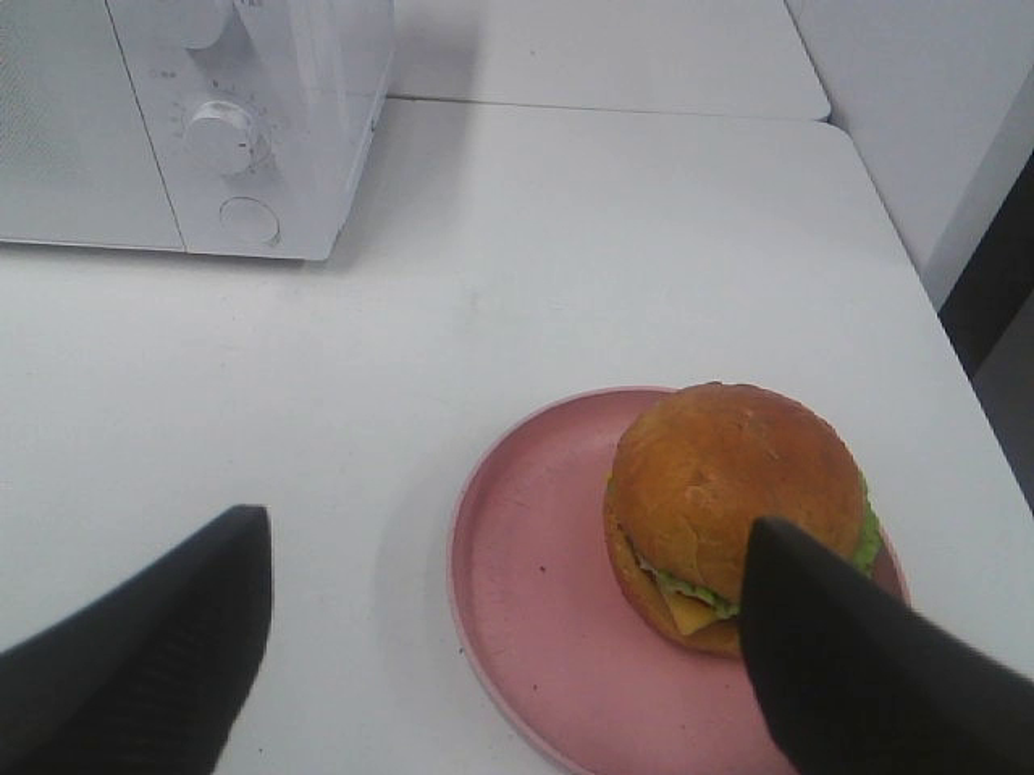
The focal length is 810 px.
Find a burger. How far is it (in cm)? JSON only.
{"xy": [734, 511], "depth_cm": 30.1}
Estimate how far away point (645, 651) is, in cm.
35.6
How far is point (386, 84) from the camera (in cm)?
69.5
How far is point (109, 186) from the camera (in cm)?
49.1
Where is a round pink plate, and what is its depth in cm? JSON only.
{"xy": [533, 620], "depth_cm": 36.4}
